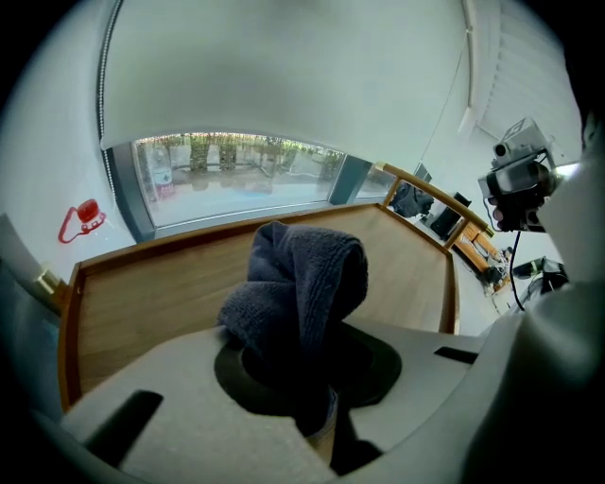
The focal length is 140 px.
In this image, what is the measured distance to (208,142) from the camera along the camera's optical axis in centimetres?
41.2

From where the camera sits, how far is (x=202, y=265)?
0.131m

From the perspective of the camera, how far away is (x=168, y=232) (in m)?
0.387

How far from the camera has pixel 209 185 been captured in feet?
1.689

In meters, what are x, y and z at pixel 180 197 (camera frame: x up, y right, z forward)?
(0.171, -0.493, 0.463)

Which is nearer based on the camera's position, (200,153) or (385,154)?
(200,153)

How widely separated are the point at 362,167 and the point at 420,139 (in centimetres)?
63.9

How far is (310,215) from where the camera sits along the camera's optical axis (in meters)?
0.252

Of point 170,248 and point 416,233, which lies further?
point 416,233

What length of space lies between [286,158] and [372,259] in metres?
0.574

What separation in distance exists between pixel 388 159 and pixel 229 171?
2.577 ft

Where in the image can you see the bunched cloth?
[303, 274]

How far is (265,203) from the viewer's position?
2.214ft

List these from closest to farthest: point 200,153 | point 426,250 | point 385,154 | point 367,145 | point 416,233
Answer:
point 426,250 < point 416,233 < point 200,153 < point 367,145 < point 385,154

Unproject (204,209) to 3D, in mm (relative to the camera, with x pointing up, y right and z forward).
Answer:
(127, -415, 535)

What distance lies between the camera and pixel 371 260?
0.215 meters

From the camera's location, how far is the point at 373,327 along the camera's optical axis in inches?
2.69

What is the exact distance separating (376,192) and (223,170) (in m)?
1.317
